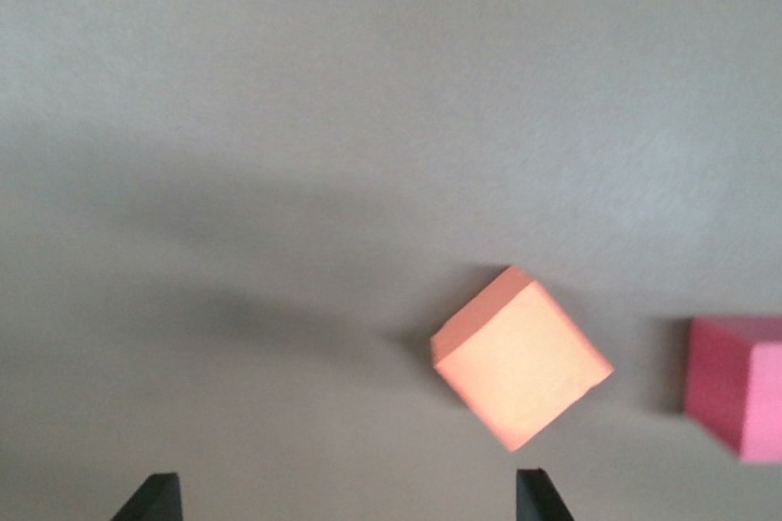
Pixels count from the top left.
Query: If someone looked at this image through the back of the sheet, on which side of the orange cube located at (520,358) would they see the red cube located at (773,386), right or left?
Result: left
Query: If the picture were rotated 90 degrees to the left, would the red cube located at (773,386) sit above or below the orange cube located at (520,358)?
Result: above
